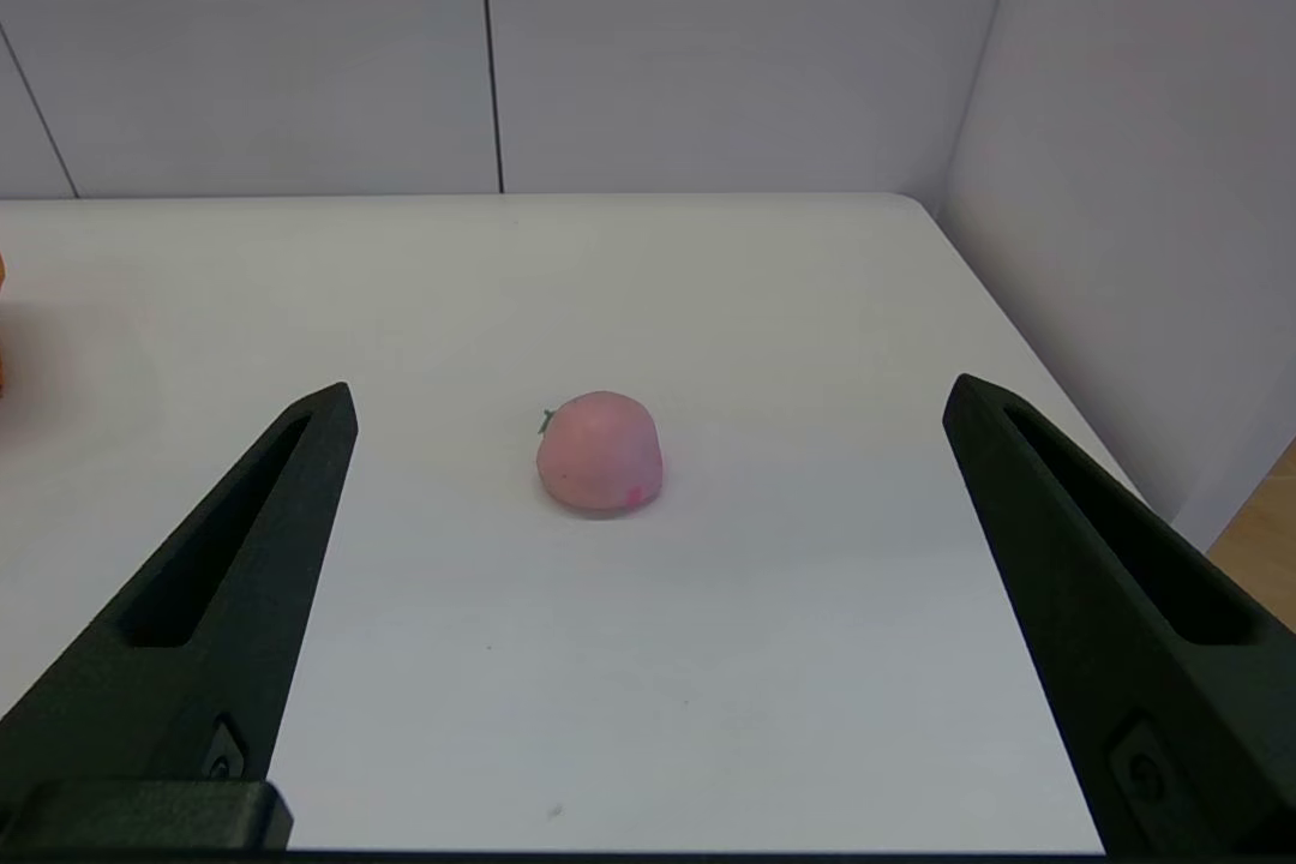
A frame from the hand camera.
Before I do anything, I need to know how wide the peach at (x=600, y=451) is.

0.058 metres, roughly.

